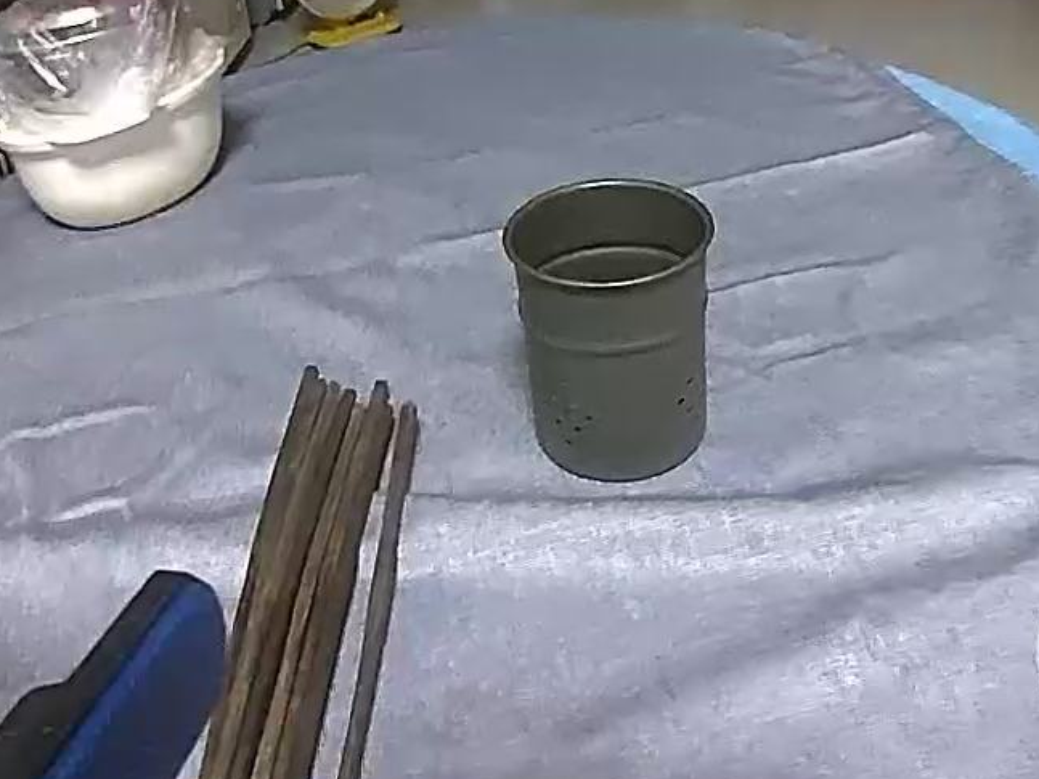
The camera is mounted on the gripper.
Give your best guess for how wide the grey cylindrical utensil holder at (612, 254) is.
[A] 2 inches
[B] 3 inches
[B] 3 inches
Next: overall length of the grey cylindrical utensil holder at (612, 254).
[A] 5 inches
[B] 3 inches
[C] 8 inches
[A] 5 inches
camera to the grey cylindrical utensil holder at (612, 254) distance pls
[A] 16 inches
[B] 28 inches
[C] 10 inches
[A] 16 inches
